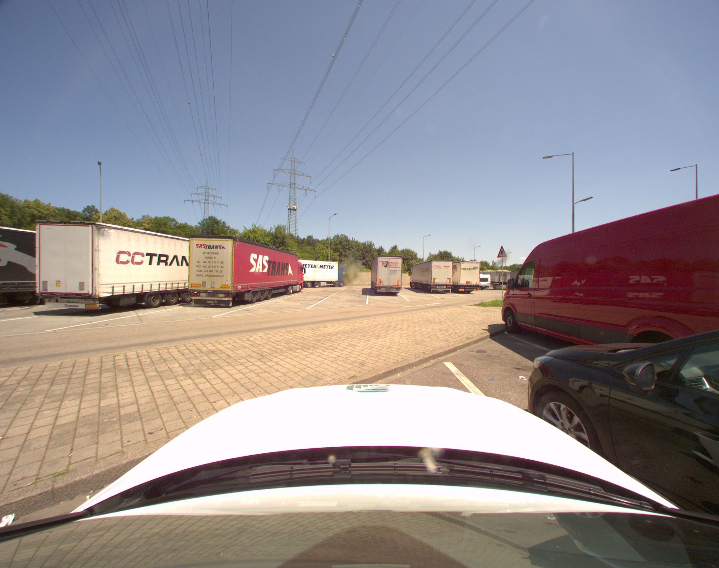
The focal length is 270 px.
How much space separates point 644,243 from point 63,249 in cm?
1846

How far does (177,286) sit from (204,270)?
2.83m

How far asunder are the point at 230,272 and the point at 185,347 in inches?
387

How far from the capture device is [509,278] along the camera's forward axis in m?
7.75

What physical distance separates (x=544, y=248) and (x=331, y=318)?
24.8ft

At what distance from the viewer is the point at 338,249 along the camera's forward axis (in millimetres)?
55988

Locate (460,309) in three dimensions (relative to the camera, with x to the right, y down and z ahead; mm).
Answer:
(4776, 1325, 13468)

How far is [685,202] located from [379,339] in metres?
5.46

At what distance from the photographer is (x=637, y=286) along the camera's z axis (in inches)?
156

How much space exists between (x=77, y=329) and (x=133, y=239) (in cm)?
554

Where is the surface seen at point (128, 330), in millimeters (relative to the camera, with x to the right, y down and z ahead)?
(-7715, 1560, 8781)

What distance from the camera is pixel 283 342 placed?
627cm

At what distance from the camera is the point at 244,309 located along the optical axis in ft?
49.4

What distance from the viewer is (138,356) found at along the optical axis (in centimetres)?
505

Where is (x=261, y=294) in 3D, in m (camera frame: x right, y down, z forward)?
(-7.41, 0.88, 19.26)

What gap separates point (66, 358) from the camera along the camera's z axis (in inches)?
211

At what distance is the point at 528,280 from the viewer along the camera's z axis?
7.51 meters

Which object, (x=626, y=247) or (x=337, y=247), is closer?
(x=626, y=247)

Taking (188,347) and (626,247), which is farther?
(188,347)

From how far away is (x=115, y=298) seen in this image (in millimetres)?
12701

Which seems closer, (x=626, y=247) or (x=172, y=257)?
(x=626, y=247)

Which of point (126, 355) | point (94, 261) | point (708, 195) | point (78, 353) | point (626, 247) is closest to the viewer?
point (708, 195)

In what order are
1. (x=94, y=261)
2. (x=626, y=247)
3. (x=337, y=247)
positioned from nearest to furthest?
(x=626, y=247), (x=94, y=261), (x=337, y=247)
